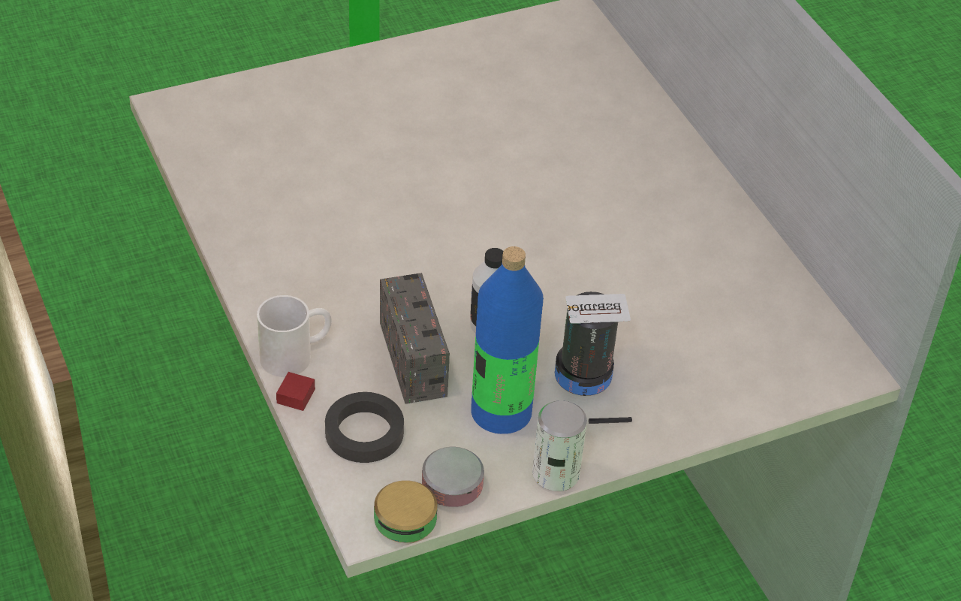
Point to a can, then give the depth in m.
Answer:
(588, 346), 2.480 m

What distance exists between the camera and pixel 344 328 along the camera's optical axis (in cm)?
262.8

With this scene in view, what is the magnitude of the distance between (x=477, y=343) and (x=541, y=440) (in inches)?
6.31

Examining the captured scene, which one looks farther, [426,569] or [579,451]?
[426,569]

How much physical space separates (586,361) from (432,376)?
22.0 centimetres

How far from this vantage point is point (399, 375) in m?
2.539

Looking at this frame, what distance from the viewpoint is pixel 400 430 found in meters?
2.461

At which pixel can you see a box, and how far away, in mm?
(414,338), 2491 mm

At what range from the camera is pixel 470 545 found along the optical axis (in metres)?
3.268

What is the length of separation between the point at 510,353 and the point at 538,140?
67.5 centimetres

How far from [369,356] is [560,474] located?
1.213 feet

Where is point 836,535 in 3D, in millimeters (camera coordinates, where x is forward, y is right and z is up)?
(2901, 589, -388)

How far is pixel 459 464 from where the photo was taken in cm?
240.7

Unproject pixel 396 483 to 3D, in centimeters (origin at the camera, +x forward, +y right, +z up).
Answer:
(237.9, -11.3, -24.8)

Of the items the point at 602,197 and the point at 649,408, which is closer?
the point at 649,408

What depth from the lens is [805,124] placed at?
265.5 cm

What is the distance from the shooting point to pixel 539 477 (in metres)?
2.418

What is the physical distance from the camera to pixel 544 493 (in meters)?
2.423

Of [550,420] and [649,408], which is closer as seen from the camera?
[550,420]
